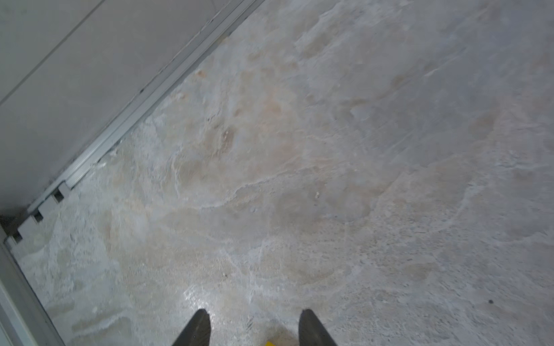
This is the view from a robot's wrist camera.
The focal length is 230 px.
<question>How much farther from the camera is the point at column 436, row 29 than the point at column 179, row 304?
(A) 2.0 in
(B) 3.6 in</question>
<answer>A</answer>
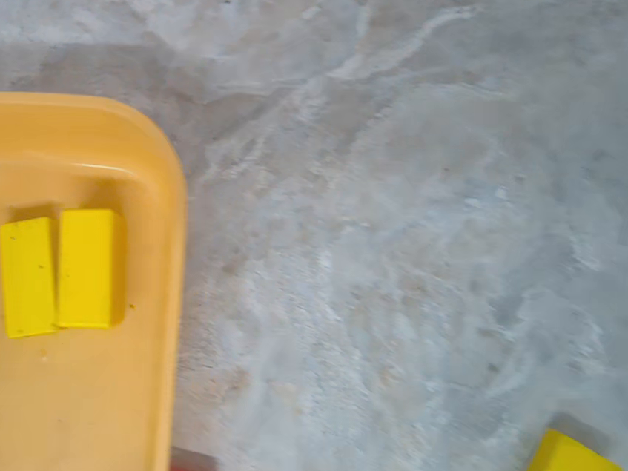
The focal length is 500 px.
<question>How much farther from the camera is the point at column 500, row 71 than the point at column 75, row 202?
(A) 1.4 in
(B) 2.3 in</question>
<answer>B</answer>
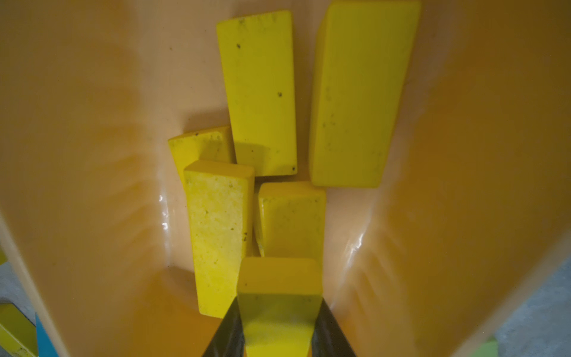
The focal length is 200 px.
<question>How much farther from the camera is the point at column 89, row 321 than the point at column 212, row 342?
(A) 0.5 in
(B) 1.4 in
(C) 2.3 in
(D) 0.9 in</question>
<answer>B</answer>
